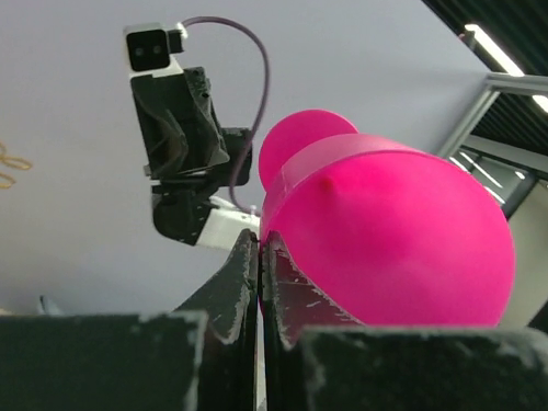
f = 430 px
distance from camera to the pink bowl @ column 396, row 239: 18 cm
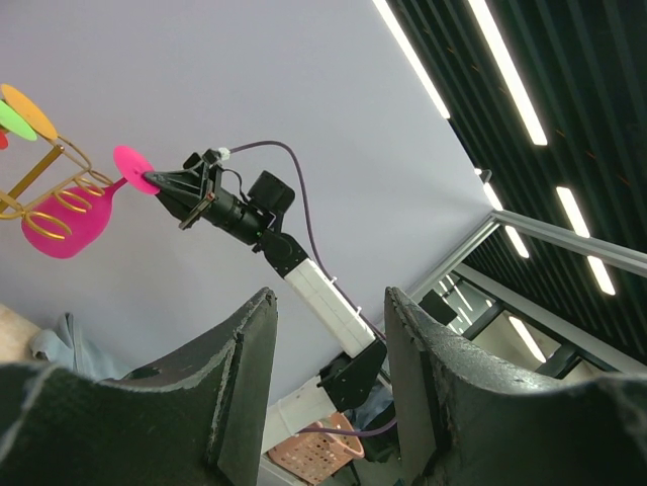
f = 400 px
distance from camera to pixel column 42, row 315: 78 cm
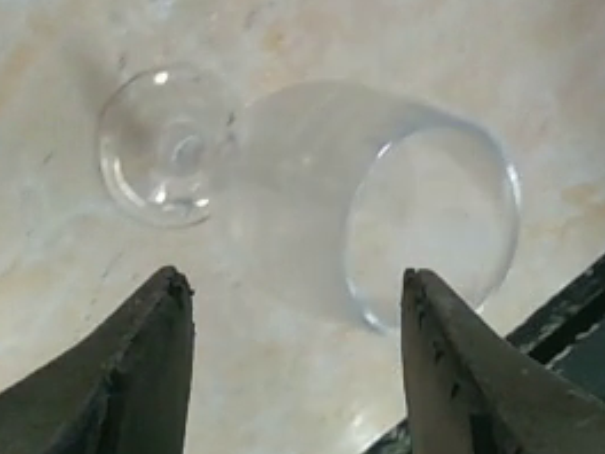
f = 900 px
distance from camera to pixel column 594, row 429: 9 cm
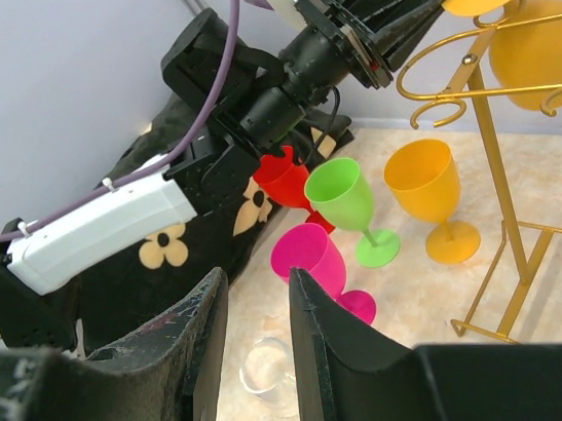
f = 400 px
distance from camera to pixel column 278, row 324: 66 cm
